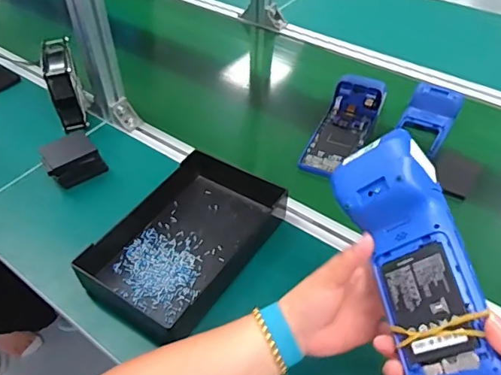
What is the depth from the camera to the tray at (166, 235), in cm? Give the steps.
Opposite edges: (236, 167), (115, 315)
True size parallel to the image plane ≈ 25.7 cm
Size in pixels = √((236 − 115)² + (315 − 167)²) = 191 px
Focal length ≈ 470 px
Depth = focal length × true size ÷ size in pixels = 470 × 25.7 ÷ 191 = 63.2 cm
